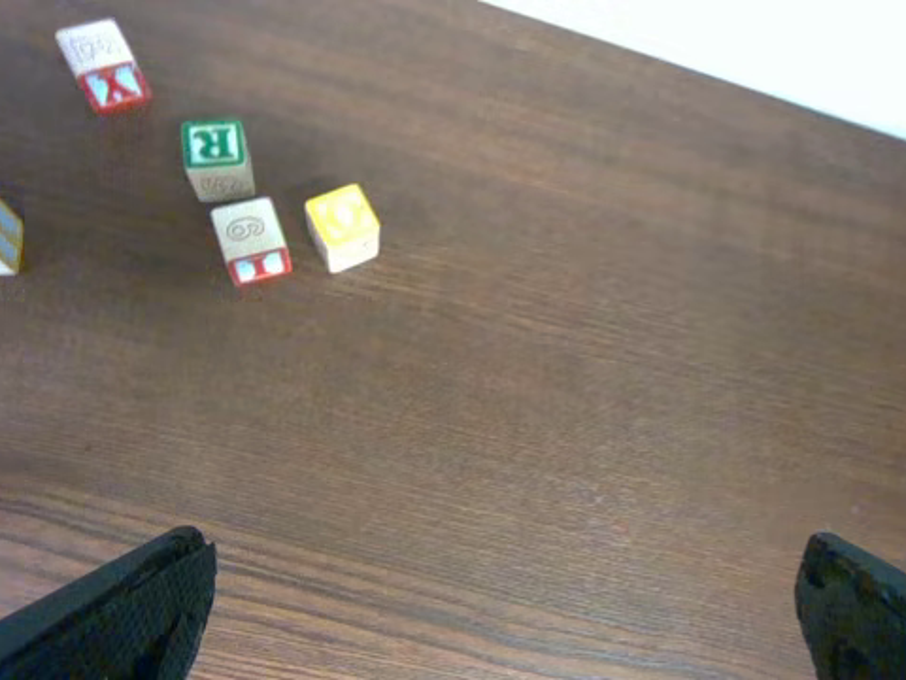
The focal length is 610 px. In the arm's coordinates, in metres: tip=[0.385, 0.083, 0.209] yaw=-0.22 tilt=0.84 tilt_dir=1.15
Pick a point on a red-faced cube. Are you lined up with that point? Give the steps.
Red-faced cube: pixel (95, 46)
Spot straight below the gripper: (402, 577)
Gap right in the picture: about -0.186 m
Gap up in the picture: about 0.264 m
Picture right, in the arm's axes = (cos(yaw), sin(yaw)) = (cos(-0.22), sin(-0.22)) = (0.976, -0.218)
Picture up, in the arm's axes = (-sin(yaw), cos(yaw)) = (0.218, 0.976)
Move = gap right * picture right + gap up * picture up = -0.186 * (0.976, -0.218) + 0.264 * (0.218, 0.976) = (-0.124, 0.298) m
Target = tip + move = (0.385, 0.083) + (-0.124, 0.298) = (0.261, 0.381) m
Length of the move = sqrt((-0.124)^2 + 0.298^2) = 0.323 m
Lined up (within 0.02 m)? 0.323 >= 0.02, so no
